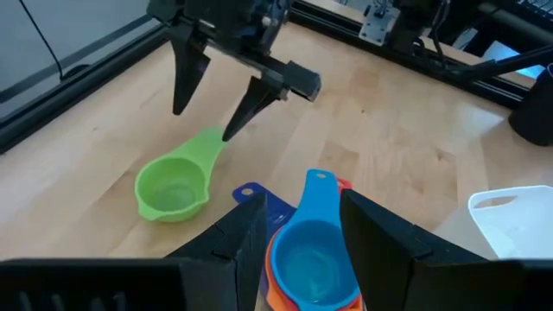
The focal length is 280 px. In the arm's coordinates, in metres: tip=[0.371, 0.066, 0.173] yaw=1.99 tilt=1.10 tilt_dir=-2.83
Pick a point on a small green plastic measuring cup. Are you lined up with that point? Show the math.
Small green plastic measuring cup: pixel (174, 181)
Spot straight below the gripper: below the image
Error right in the image ~ -0.088 m
Error up in the image ~ 0.117 m
Image right, in the arm's axes = (cos(yaw), sin(yaw)) = (cos(1.99), sin(1.99)) = (-0.407, 0.913)
Image up, in the arm's axes = (-sin(yaw), cos(yaw)) = (-0.913, -0.407)
Move = error right * image right + error up * image up = -0.088 * (-0.407, 0.913) + 0.117 * (-0.913, -0.407) = (-0.071, -0.128) m
Goal = tip + move = (0.371, 0.066) + (-0.071, -0.128) = (0.300, -0.062) m
Distance to move = sqrt((-0.071)**2 + (-0.128)**2) = 0.146 m
Lined up (within 0.02 m)? 0.146 >= 0.02, so no
